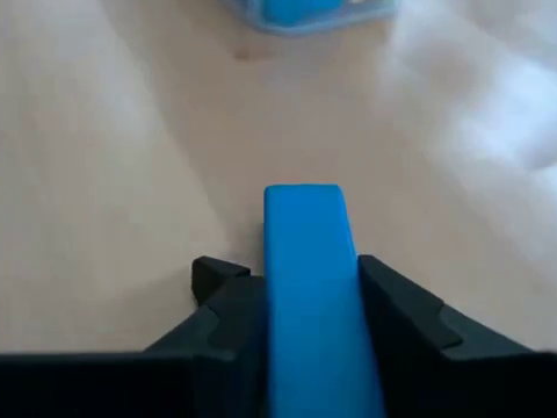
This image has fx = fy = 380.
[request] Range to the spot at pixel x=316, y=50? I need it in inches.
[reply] 7.9 in
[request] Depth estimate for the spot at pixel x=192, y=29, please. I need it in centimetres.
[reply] 20.2 cm
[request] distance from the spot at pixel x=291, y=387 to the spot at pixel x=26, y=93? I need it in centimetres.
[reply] 16.0 cm
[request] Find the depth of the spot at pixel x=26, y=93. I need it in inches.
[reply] 6.2 in
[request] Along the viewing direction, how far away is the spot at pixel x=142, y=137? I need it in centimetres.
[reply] 14.9 cm
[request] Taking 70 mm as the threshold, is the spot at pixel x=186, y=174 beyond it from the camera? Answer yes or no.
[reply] Yes
